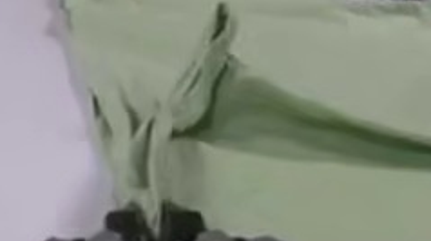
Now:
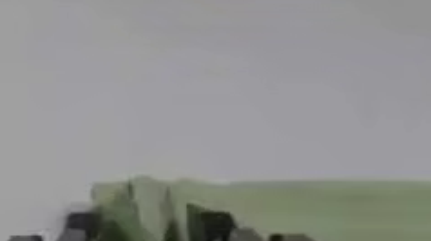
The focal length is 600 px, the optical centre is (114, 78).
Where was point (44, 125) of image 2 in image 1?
out of view
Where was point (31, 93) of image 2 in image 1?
out of view
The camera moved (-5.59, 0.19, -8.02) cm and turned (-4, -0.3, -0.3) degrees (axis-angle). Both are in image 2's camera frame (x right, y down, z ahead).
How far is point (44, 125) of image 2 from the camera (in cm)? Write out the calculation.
Match in image 1: out of view, so can't triangulate
Depth by eye ≈ 32.1 cm
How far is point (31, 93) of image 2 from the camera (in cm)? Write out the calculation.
Match in image 1: out of view, so can't triangulate
Depth by eye ≈ 34.5 cm
